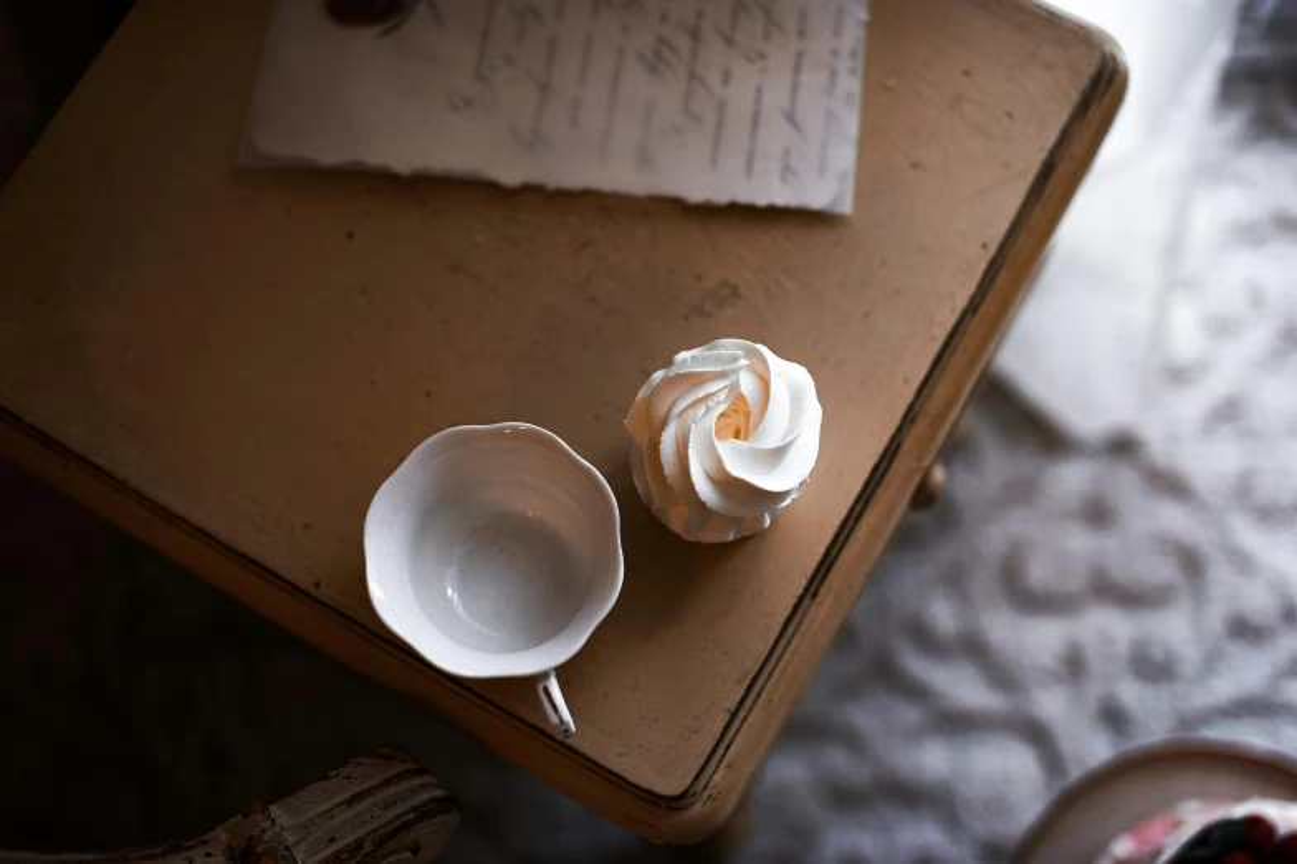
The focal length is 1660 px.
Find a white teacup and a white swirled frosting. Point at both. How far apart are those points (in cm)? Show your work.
White teacup: pixel (497, 553), depth ≈ 60.0 cm
White swirled frosting: pixel (723, 439), depth ≈ 58.7 cm
Difference in the image plane ≈ 9.1 cm
Depth difference = 60.0 − 58.7 = 1.3 cm
Distance = √(difference in the image plane² + depth difference²) = √(9.1² + 1.3²) = 9.2 cm
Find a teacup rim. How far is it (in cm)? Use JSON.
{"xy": [493, 659], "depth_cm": 56.7}
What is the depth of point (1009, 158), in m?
0.648
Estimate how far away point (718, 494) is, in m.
0.581
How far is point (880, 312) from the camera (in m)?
0.634
